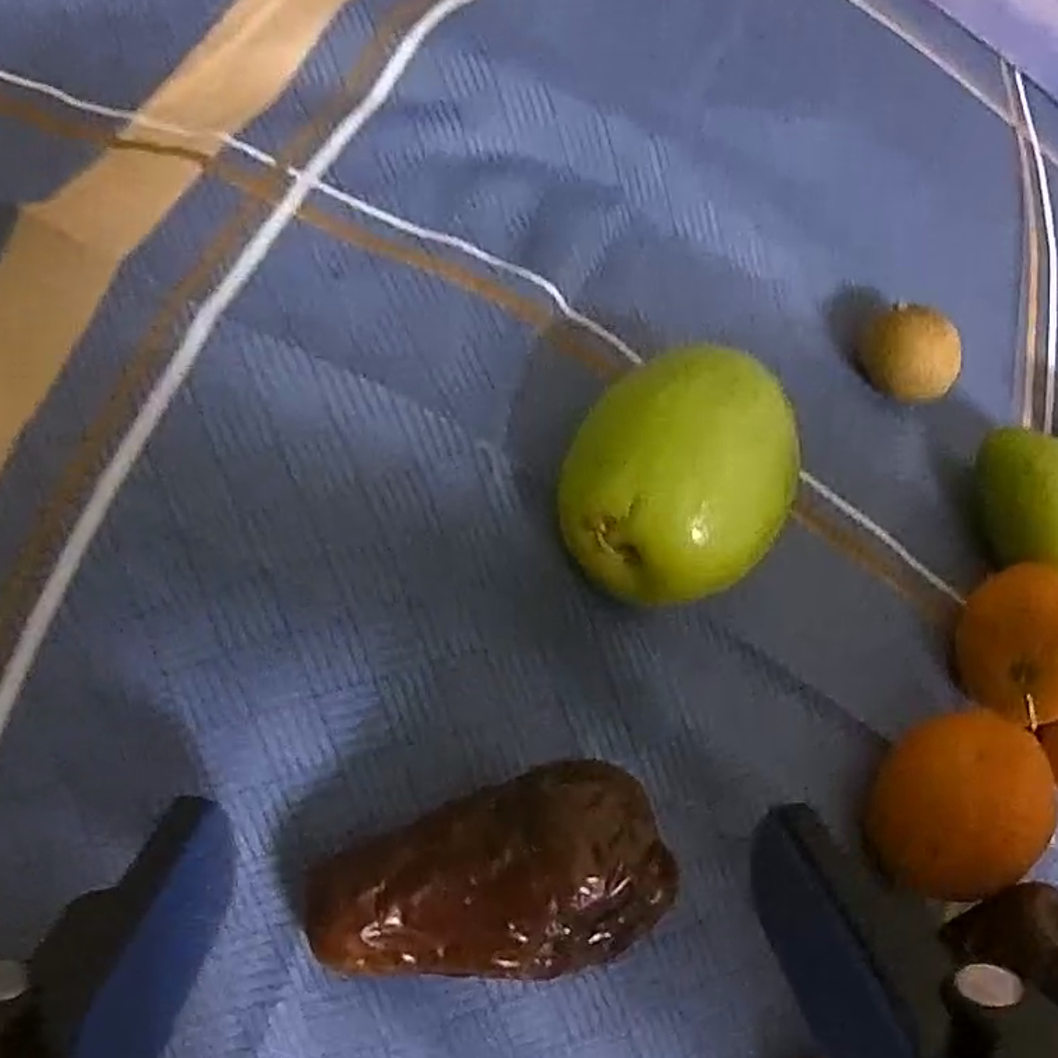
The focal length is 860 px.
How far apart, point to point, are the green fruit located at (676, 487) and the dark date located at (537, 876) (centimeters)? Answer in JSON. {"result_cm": 6.1}
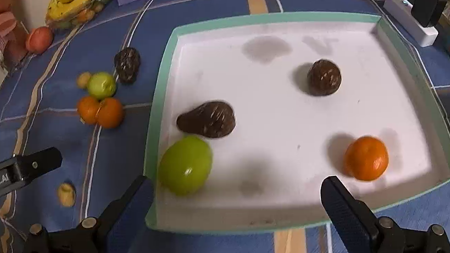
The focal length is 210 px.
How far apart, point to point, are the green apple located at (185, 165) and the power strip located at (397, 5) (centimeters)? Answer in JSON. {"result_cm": 41.0}
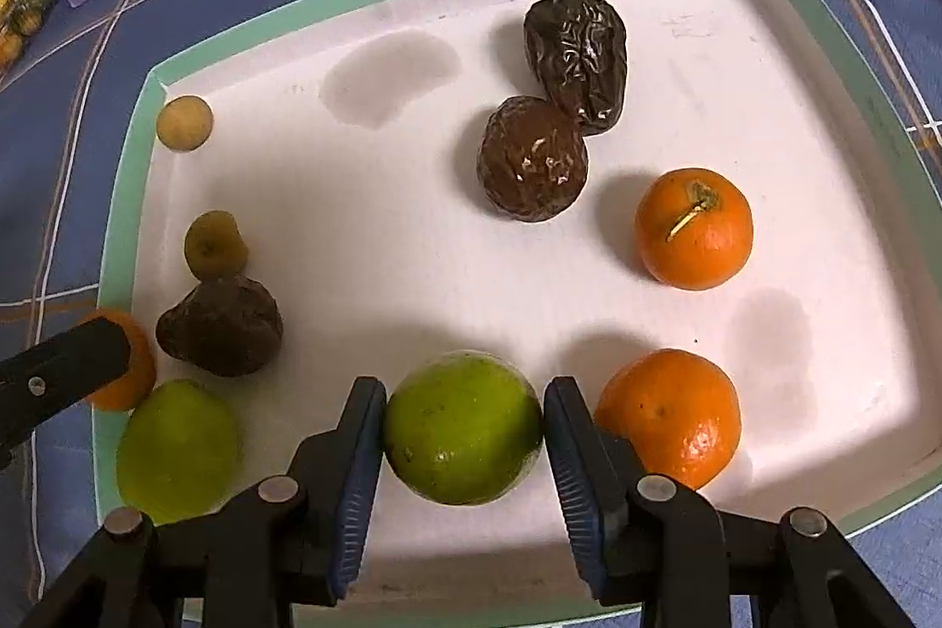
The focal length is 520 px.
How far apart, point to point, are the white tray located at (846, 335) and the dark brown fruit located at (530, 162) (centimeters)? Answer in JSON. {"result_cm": 11.7}
